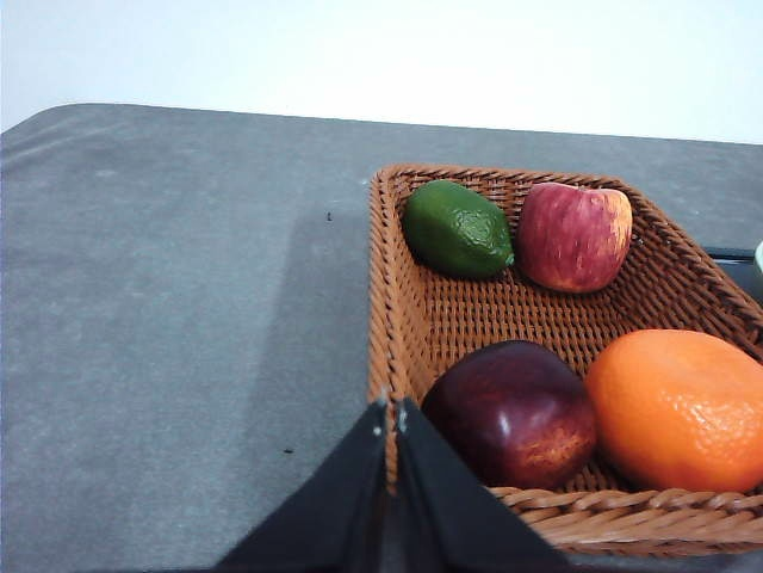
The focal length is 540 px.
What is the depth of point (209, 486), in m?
0.238
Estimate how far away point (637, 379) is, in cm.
22.1
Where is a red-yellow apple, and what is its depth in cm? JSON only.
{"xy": [574, 235], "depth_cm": 33.0}
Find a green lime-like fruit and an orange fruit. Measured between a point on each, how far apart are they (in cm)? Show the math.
Green lime-like fruit: at (457, 227), depth: about 34.8 cm
Orange fruit: at (681, 410), depth: about 20.6 cm
Difference across the image: about 10.9 cm
Depth difference = 34.8 - 20.6 = 14.2 cm
Distance = sqrt(difference across the image^2 + depth difference^2) = sqrt(10.9^2 + 14.2^2) = 17.9 cm
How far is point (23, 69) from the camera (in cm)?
64.8
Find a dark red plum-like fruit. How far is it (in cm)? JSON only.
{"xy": [514, 412], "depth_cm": 19.7}
